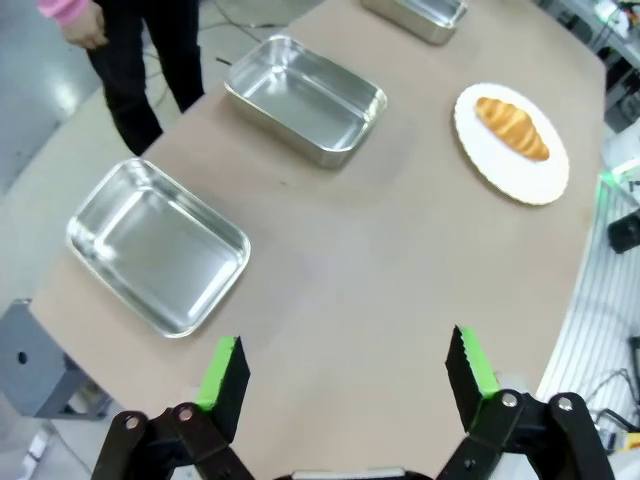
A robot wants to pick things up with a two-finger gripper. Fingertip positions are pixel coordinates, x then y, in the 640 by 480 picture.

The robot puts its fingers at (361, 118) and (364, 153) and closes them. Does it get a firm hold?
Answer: No

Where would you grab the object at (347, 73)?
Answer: [[344, 124], [380, 146]]

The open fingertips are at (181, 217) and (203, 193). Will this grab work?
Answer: Yes

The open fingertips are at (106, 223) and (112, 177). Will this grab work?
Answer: No

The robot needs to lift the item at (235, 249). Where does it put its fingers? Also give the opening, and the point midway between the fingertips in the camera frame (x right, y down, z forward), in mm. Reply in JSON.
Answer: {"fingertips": [[102, 301], [126, 271]], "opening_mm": 42, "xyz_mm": [-215, 43, 338]}

